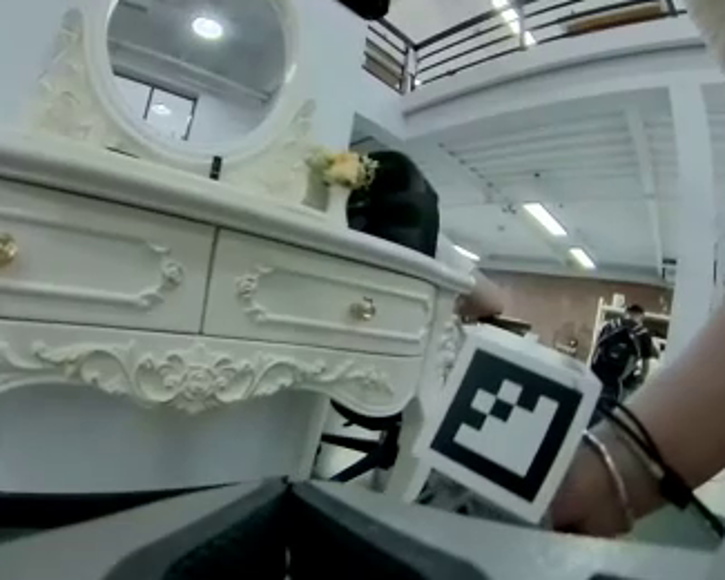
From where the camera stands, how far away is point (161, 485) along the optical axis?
0.667 m

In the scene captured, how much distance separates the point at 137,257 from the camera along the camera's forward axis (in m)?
0.273

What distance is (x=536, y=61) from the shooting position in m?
2.325

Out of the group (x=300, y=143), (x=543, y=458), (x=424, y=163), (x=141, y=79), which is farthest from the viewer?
(x=424, y=163)

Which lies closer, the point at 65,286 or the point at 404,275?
the point at 65,286

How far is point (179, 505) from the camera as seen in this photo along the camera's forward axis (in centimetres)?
7.2

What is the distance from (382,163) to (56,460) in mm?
1138

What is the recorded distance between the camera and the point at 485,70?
2.663m

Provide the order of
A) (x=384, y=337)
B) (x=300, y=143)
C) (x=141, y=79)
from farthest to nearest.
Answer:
(x=300, y=143)
(x=141, y=79)
(x=384, y=337)

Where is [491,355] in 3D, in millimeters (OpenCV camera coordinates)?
(58, 29, 148)

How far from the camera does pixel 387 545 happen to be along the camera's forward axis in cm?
6.6

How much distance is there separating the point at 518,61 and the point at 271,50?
2.564 meters

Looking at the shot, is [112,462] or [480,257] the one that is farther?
[480,257]

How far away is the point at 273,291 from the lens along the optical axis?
0.378m

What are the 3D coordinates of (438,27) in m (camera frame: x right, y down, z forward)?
(0.942, -2.904, 3.314)

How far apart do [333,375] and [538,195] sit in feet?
15.762

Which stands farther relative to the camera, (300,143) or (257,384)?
(300,143)

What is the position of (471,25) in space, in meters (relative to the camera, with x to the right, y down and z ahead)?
(1.200, -2.669, 2.992)

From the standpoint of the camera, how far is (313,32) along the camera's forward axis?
0.826 meters

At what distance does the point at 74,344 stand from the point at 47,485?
0.633 metres

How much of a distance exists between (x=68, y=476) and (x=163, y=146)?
777 millimetres

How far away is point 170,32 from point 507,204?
15.927 ft

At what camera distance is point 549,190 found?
414.5 cm
